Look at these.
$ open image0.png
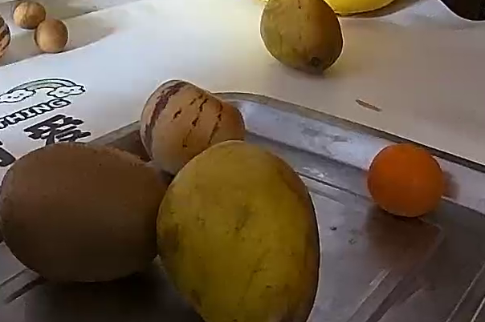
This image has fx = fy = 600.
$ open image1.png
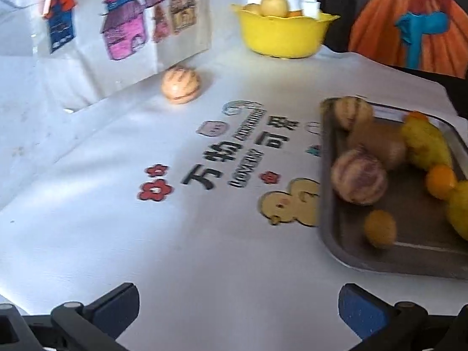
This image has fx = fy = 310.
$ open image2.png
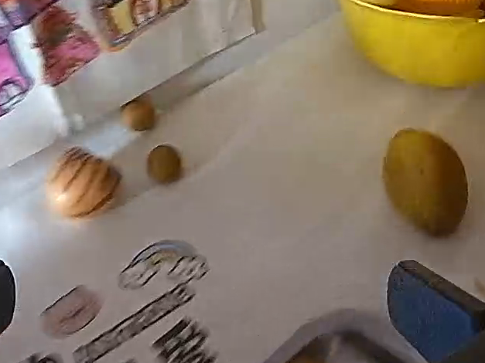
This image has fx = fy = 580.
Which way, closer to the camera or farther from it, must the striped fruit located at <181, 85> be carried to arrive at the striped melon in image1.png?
Closer
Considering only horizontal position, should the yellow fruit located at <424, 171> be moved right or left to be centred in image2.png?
Left
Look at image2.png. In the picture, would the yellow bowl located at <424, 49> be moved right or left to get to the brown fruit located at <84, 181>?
Left
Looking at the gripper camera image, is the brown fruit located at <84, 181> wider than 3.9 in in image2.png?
No
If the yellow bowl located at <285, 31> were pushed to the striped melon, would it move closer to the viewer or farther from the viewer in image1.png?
Closer
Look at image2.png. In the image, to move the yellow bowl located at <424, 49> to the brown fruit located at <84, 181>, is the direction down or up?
Down
